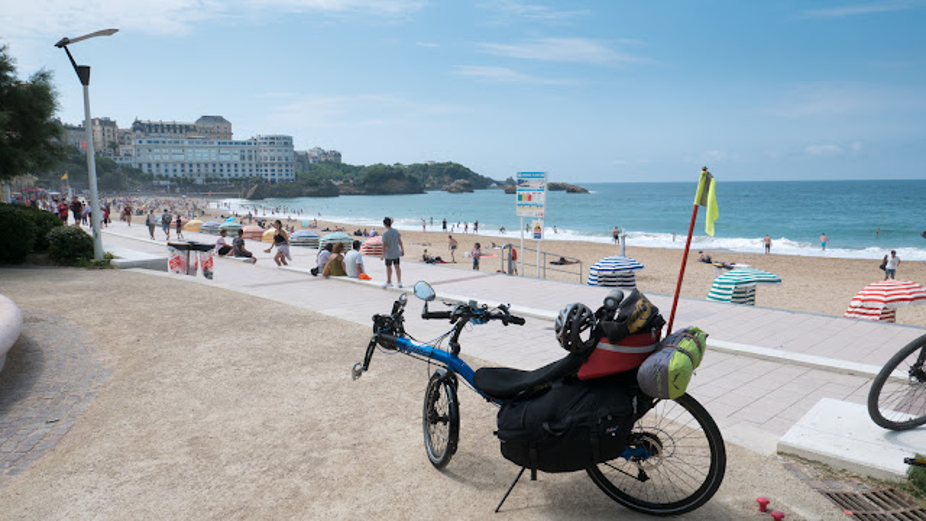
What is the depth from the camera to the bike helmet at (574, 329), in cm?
311.1
